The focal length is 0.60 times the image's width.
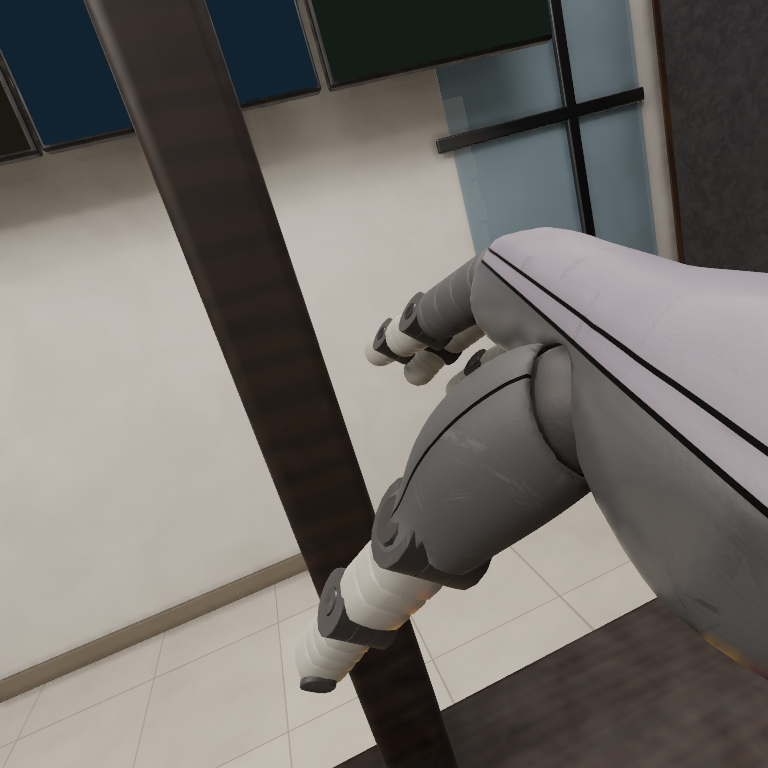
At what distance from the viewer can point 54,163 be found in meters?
1.649

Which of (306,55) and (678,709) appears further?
(306,55)

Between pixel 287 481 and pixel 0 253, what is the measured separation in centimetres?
193.1

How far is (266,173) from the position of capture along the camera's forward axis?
184.1 centimetres

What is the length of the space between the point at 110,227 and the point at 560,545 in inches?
83.51

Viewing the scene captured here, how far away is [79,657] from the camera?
2.001m

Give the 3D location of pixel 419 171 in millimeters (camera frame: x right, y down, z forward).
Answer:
(151, -904, 2002)

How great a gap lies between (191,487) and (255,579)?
1.736 feet

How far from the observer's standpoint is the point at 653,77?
2.213m

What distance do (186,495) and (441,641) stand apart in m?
1.184

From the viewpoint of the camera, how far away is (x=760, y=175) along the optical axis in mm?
1663

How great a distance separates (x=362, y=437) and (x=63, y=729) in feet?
5.086

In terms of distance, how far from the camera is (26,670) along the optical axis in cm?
195.9

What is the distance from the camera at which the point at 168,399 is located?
6.266 feet

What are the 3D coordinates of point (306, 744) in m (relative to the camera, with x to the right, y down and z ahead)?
(-0.232, 1.081, 1.411)

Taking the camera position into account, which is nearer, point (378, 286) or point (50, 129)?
point (50, 129)

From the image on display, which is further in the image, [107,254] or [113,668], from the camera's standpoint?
[113,668]

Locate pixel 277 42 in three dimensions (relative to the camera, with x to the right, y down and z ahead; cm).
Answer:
(-34.3, -109.8, 151.3)

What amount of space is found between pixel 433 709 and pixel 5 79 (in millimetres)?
1886

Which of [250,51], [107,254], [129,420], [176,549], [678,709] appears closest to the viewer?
[678,709]

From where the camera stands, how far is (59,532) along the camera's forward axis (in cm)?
189.8

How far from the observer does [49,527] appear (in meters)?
1.884

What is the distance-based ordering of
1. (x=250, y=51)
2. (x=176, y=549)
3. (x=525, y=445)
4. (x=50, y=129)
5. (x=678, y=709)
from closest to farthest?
(x=525, y=445)
(x=678, y=709)
(x=50, y=129)
(x=250, y=51)
(x=176, y=549)
